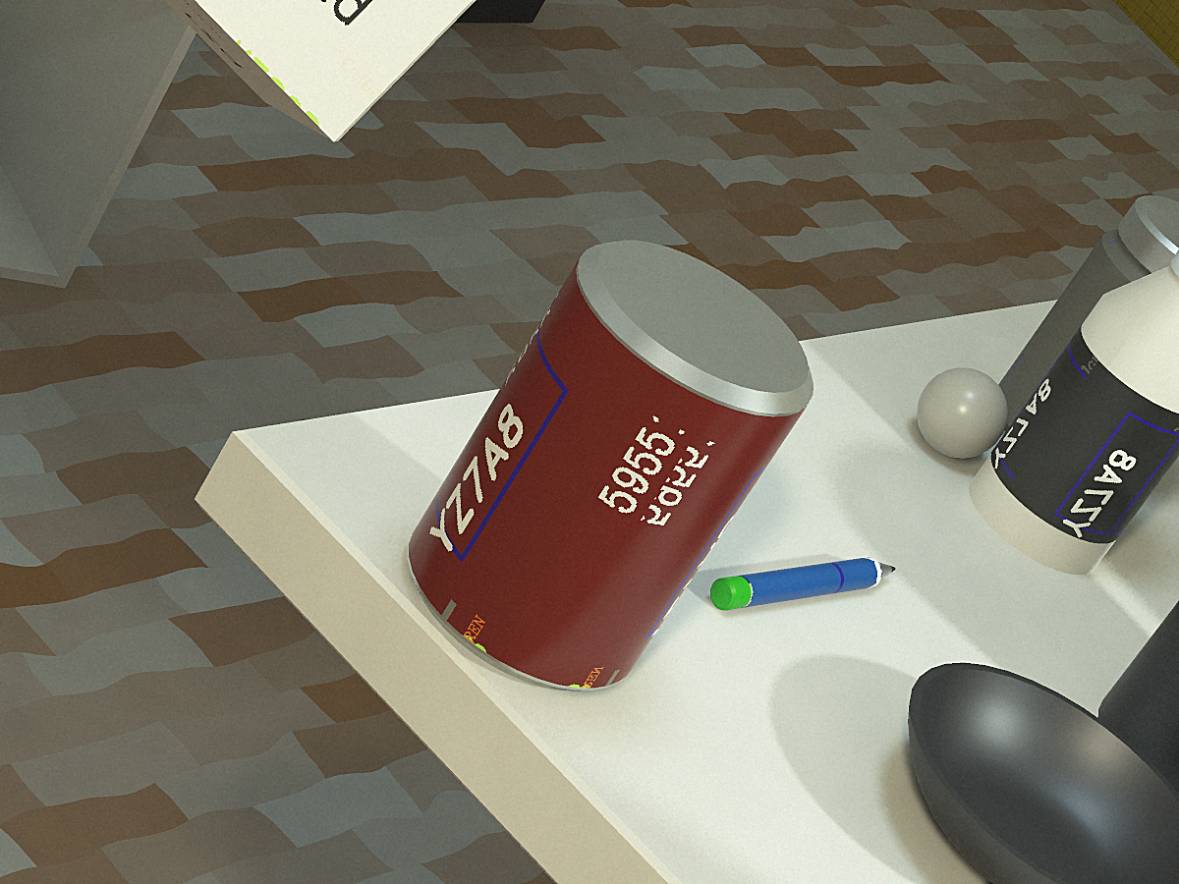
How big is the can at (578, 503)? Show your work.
Actual span ≈ 12.7 cm
Edge pixels: (477, 656), (729, 277)
Apparent span = sqrt((729 - 477)^2 + (656 - 277)^2) = 455 px
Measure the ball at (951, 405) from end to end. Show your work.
Actual span ≈ 3.3 cm
Edge pixels: (924, 387), (1000, 437)
Apparent span = sqrt((1000 - 924)^2 + (437 - 387)^2) = 91 px
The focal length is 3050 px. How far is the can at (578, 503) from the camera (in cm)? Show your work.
Depth = focal length * actual span / apparent span = 3050 * 12.7 / 455 = 85.1 cm
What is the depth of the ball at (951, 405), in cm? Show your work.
Depth = focal length * actual span / apparent span = 3050 * 3.3 / 91 = 110.6 cm
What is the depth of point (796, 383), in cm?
82.6
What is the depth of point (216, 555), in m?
2.123
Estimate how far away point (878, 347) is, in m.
1.168
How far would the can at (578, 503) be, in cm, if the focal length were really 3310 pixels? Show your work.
Depth = focal length * actual span / apparent span = 3310 * 12.7 / 455 = 92.4 cm
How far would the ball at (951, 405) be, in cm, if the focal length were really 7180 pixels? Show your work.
Depth = focal length * actual span / apparent span = 7180 * 3.3 / 91 = 260.4 cm
